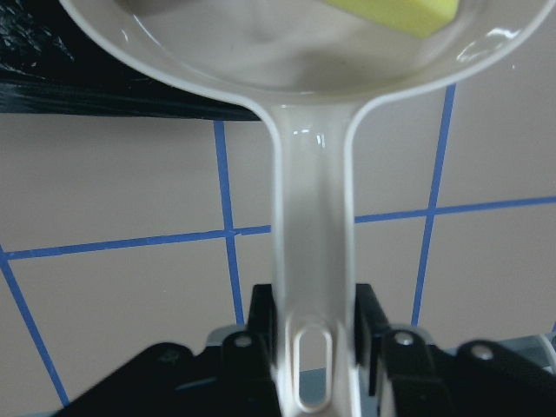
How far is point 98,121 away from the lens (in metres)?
0.373

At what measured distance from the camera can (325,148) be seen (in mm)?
152

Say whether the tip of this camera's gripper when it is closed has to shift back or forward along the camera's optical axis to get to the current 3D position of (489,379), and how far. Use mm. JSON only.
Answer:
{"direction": "back", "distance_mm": 62}

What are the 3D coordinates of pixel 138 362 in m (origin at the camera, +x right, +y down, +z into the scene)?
(-0.036, 0.038, 0.100)

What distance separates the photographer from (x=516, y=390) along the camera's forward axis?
90 millimetres

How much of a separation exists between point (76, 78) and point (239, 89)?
0.153 metres

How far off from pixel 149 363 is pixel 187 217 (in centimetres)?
34.0

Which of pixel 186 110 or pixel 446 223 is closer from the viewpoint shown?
pixel 186 110

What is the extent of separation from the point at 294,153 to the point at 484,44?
0.343 ft

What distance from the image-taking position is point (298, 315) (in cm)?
14.5

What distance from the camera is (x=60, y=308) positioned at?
45.8 cm

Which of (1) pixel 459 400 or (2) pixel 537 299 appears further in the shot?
(2) pixel 537 299

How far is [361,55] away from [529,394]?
6.58 inches

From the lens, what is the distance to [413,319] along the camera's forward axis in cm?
55.5

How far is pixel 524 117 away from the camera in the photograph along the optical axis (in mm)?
440

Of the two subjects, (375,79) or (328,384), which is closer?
(328,384)

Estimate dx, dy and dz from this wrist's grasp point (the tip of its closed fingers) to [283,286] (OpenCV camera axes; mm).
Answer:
(-12, -10, -14)

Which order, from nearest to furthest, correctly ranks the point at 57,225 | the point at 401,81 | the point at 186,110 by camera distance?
1. the point at 401,81
2. the point at 186,110
3. the point at 57,225

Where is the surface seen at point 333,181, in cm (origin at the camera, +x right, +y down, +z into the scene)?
(1.8, -1.0, 15.0)

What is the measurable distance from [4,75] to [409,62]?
0.253m

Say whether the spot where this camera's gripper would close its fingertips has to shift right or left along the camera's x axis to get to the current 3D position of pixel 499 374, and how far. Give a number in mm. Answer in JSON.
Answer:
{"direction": "right", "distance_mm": 39}

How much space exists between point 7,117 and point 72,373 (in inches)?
12.66

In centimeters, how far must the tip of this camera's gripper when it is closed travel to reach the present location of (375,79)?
11.9

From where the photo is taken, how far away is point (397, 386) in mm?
84

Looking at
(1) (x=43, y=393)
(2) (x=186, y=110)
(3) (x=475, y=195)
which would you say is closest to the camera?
(2) (x=186, y=110)

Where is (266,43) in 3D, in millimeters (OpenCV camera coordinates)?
(-10, -83, 204)

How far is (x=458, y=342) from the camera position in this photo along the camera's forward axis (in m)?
0.591
